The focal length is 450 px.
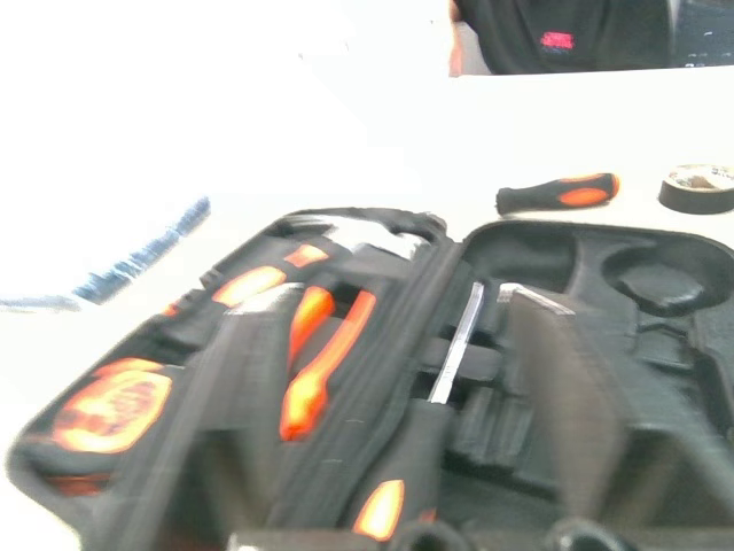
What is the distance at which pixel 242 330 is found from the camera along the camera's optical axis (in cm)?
8.4

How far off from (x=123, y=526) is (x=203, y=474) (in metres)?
0.015

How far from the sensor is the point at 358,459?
0.156m

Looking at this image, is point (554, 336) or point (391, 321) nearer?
point (554, 336)

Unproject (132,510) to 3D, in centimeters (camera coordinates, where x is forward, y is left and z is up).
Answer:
(7.5, 3.9, -3.9)

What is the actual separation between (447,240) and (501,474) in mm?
145

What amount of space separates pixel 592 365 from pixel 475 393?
0.111 metres

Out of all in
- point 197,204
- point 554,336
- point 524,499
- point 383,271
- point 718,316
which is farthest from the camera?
point 197,204

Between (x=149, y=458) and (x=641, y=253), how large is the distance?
0.251 m

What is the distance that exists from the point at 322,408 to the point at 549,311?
0.113 metres

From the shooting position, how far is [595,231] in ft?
0.833

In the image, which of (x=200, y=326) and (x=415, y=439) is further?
(x=200, y=326)

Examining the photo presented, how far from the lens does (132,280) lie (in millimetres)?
325

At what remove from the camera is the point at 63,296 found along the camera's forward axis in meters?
0.300

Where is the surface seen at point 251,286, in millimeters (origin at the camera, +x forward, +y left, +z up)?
(253, 64, -5)

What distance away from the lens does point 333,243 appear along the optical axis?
0.944 feet

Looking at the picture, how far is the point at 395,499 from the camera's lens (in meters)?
0.144

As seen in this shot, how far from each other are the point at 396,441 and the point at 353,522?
32 millimetres

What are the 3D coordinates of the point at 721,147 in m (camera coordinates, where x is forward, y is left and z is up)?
(0.384, -0.305, 0.112)

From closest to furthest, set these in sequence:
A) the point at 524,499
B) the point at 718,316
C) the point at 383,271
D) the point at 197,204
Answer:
the point at 524,499, the point at 718,316, the point at 383,271, the point at 197,204

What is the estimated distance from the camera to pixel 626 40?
3.059ft

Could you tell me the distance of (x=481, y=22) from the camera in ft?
3.374

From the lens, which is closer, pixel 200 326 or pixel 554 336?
pixel 554 336
